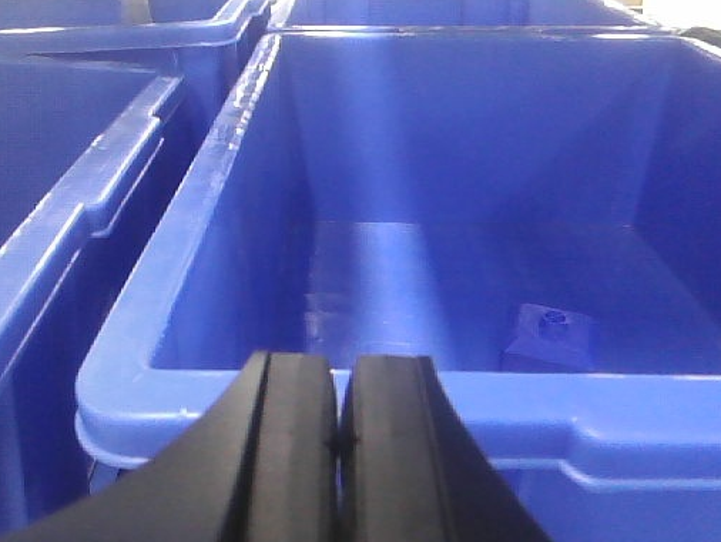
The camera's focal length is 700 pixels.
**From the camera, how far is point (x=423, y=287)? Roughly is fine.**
54 centimeters.

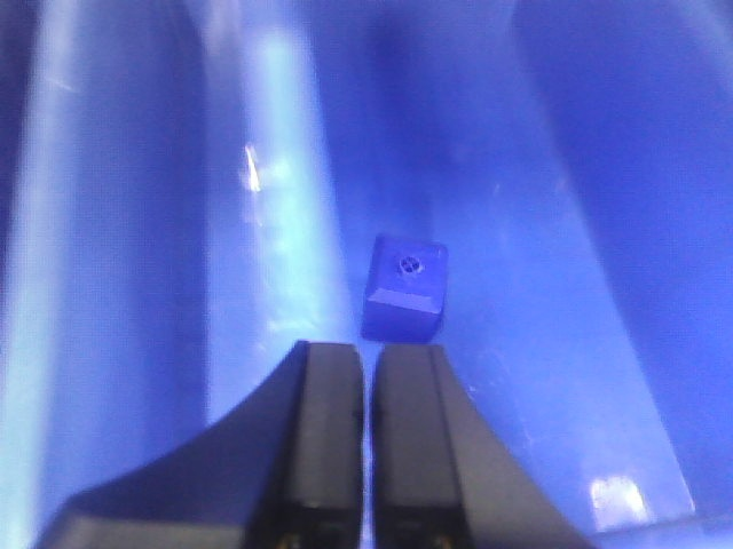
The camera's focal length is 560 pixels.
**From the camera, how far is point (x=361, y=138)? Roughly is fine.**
48 centimeters.

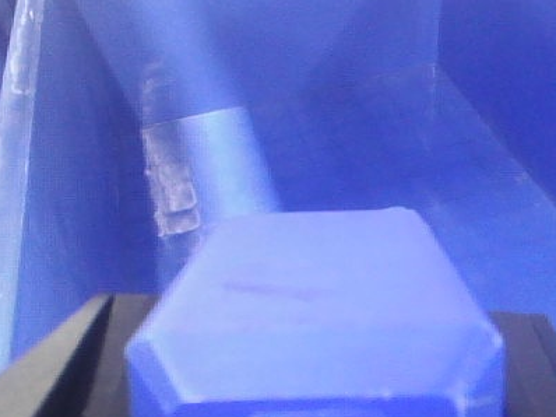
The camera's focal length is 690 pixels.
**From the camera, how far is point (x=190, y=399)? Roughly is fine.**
7 centimeters.

